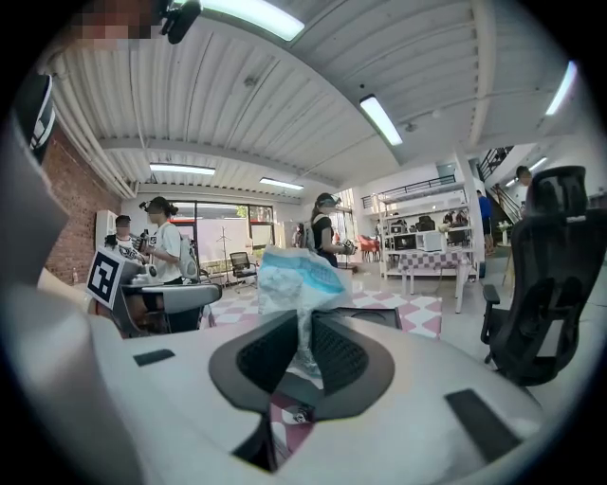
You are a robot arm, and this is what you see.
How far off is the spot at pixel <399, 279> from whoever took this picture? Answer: 291.5 centimetres
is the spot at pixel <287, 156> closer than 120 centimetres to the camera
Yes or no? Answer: No
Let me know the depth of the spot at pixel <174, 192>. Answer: 309.5 centimetres
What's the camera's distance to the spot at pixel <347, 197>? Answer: 596.7 centimetres
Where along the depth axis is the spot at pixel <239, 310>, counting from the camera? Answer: 54.8 centimetres
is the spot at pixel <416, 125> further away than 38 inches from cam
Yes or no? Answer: Yes
